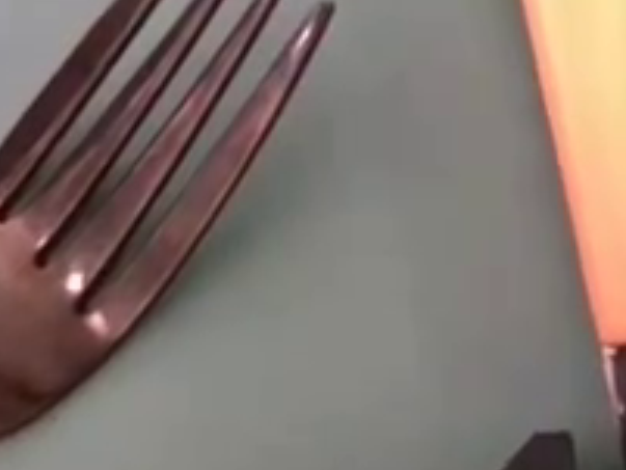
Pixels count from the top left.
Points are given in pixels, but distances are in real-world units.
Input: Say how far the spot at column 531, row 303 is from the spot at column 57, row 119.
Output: About 6 centimetres
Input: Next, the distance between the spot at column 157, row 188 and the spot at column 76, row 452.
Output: About 3 centimetres
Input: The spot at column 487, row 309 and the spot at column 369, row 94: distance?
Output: About 3 centimetres
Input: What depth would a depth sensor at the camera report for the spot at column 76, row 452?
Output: About 12 centimetres
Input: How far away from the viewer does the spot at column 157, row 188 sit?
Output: About 12 centimetres
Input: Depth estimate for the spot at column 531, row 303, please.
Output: About 11 centimetres
